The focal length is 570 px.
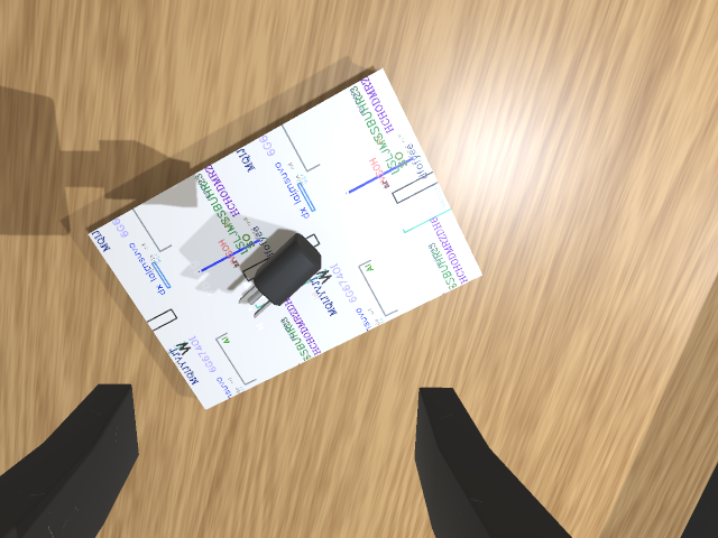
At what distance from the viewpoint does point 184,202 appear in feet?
1.127

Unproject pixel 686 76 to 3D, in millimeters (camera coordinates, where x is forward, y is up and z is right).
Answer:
(353, 114, 192)

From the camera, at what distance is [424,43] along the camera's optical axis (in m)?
0.339

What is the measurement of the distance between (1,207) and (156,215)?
0.105 m

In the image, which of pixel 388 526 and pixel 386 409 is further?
pixel 388 526

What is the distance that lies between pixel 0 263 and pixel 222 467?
0.210 meters

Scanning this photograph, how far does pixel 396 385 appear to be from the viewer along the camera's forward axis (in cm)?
40.2

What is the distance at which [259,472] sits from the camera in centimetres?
41.7

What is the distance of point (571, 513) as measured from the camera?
44.0 centimetres

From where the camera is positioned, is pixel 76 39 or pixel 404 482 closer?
pixel 76 39

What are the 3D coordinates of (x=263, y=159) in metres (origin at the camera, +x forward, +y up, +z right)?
(0.339, 0.066, -0.058)

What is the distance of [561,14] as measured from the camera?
13.33 inches

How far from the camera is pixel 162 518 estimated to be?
425 mm

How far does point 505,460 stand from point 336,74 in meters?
0.294

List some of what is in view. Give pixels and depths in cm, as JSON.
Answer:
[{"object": "book", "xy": [268, 196], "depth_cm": 34.5}, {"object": "plug", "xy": [284, 272], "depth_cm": 32.6}]

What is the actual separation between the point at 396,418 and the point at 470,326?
8.5 centimetres

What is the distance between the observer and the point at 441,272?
366 millimetres

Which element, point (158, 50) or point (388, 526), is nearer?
point (158, 50)
